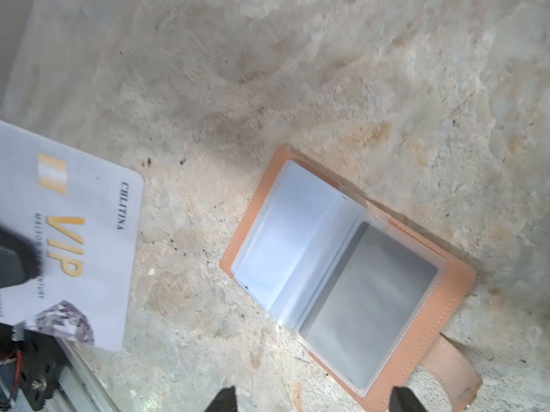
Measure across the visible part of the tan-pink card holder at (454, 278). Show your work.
Actual span ≈ 19.4 cm
Edges: (244, 213), (480, 384)
Span in pixels = √((480 - 244)² + (384 - 213)²) = 291 px
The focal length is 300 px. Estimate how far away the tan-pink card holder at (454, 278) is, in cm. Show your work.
Distance = focal length × actual span / span in pixels = 300 × 19.4 / 291 = 20.0 cm
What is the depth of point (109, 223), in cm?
12.1
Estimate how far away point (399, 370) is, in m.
0.19
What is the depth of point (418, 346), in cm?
19.0
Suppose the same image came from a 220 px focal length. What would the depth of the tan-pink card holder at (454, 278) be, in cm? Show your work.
Distance = focal length × actual span / span in pixels = 220 × 19.4 / 291 = 14.7 cm
